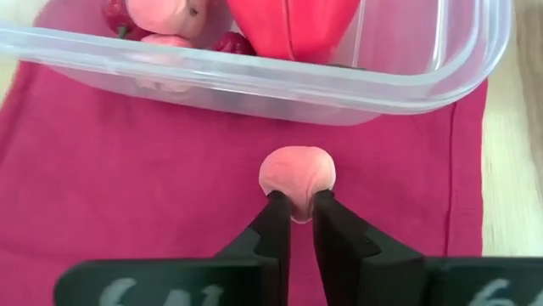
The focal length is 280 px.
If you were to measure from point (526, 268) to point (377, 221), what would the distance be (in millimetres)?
88

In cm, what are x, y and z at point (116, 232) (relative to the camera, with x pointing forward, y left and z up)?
(12.3, 7.1, -3.5)

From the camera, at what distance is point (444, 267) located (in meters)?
0.035

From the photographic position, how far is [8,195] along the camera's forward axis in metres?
0.128

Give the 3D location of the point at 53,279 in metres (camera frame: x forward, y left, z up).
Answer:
(0.118, 0.096, -0.054)

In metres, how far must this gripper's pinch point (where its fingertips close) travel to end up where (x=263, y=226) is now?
0.038

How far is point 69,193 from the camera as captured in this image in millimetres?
128

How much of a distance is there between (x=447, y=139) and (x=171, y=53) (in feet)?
0.407

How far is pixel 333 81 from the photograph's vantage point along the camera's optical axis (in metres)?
0.072

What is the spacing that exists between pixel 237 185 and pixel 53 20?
14.1 centimetres

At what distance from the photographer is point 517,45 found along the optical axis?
0.141 meters

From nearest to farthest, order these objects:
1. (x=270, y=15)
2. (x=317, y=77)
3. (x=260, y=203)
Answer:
(x=317, y=77) → (x=270, y=15) → (x=260, y=203)

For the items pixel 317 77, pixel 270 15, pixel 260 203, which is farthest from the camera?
pixel 260 203

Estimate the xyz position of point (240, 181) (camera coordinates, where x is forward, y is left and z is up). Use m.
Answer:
(0.127, 0.015, -0.012)

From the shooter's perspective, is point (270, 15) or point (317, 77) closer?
point (317, 77)

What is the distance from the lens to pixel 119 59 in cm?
7.9

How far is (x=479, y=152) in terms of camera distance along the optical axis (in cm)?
12.7

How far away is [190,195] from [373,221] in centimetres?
8.3

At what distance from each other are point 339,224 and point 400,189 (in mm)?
62

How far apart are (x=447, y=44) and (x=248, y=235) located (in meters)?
0.079

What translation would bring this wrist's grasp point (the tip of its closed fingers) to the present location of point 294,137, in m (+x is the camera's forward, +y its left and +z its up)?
(0.022, 0.000, 0.028)

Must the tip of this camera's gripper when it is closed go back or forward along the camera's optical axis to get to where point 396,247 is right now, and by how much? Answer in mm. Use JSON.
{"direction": "back", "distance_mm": 48}

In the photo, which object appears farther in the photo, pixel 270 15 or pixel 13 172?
pixel 13 172

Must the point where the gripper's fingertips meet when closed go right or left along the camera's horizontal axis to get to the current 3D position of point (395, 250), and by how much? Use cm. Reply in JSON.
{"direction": "right", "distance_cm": 1.7}

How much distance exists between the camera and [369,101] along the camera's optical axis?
7.2 cm

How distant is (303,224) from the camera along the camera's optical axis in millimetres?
121
